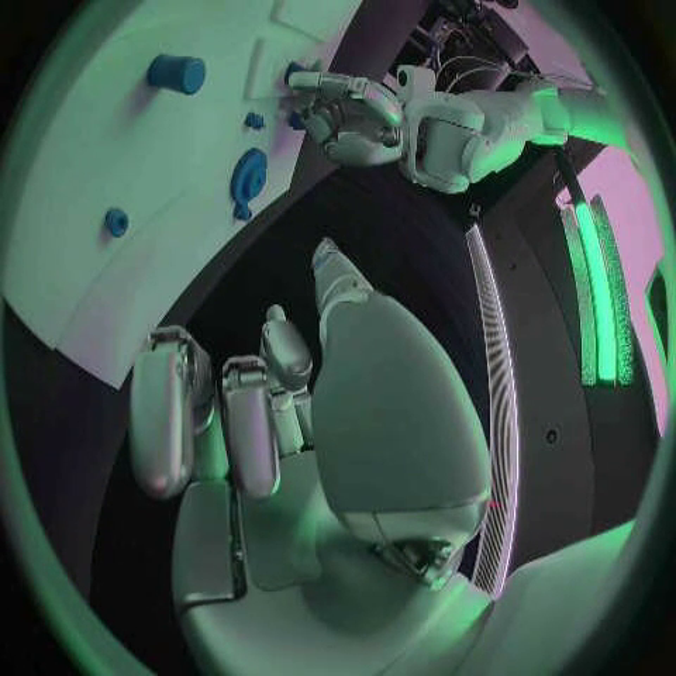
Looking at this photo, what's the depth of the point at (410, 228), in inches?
49.1 in.
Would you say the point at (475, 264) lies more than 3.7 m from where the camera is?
Nope.
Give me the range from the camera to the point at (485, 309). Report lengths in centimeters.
133.7 cm.
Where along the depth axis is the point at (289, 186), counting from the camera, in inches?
13.4 in.
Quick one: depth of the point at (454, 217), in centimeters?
186.0 cm.
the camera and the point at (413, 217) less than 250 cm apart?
Yep.
